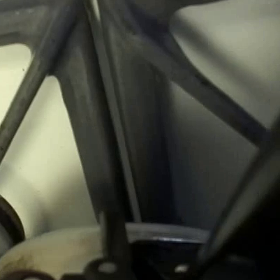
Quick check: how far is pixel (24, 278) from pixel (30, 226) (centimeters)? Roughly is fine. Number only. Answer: 19
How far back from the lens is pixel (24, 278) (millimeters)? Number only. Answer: 115
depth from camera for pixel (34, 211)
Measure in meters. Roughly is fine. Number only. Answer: 0.29
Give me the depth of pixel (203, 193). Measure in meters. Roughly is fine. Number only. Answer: 0.27
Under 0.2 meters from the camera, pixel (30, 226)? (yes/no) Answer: No
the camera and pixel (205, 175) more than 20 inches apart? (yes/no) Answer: No
